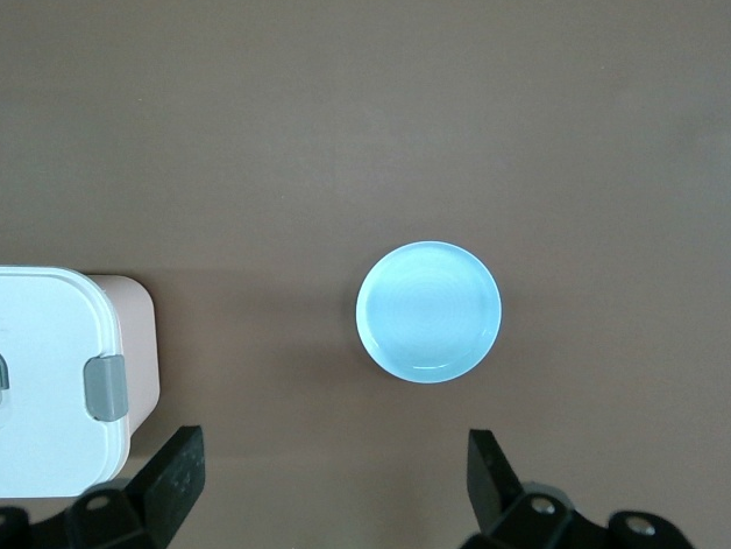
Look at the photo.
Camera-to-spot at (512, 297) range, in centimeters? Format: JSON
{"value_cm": 58.6}
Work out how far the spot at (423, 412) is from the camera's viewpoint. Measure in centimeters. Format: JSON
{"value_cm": 60.8}
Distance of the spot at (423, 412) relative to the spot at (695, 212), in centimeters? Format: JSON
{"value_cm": 43.6}
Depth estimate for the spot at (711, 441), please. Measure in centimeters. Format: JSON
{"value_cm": 60.6}
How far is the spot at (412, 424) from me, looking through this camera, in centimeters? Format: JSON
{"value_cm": 61.1}
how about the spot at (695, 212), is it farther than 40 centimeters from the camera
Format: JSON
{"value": true}
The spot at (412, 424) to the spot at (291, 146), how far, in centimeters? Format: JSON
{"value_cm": 40.0}
